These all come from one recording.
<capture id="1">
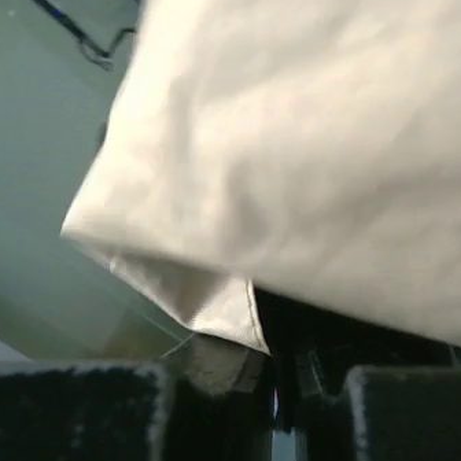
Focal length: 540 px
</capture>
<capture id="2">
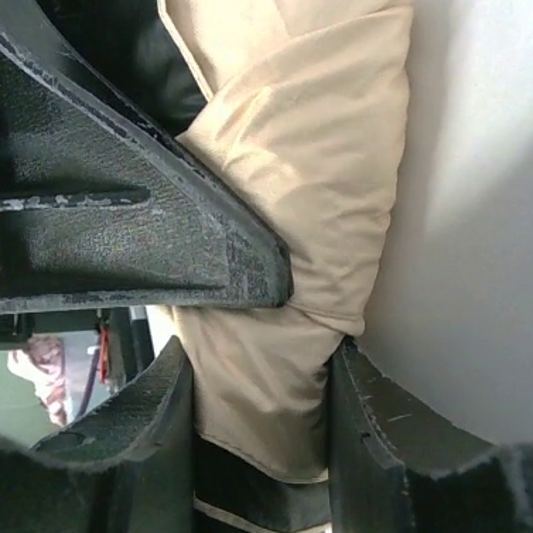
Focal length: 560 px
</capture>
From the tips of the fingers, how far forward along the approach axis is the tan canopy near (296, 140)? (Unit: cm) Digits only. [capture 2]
1.1
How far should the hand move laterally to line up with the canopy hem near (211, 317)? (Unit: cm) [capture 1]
left by 1.2
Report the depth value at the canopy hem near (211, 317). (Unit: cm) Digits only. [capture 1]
9.9
